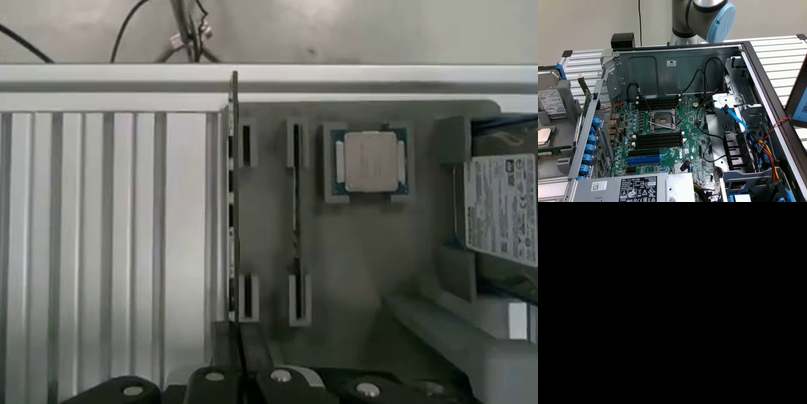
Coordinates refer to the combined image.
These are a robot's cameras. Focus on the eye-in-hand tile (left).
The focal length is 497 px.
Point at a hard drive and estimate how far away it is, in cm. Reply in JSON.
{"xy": [518, 209], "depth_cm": 27.9}
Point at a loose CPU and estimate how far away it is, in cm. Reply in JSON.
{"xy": [370, 159], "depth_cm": 35.2}
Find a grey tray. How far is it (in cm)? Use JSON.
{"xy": [349, 259], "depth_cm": 36.4}
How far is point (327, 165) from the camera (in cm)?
35.6
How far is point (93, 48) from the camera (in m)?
1.251
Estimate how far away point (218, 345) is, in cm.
12.8
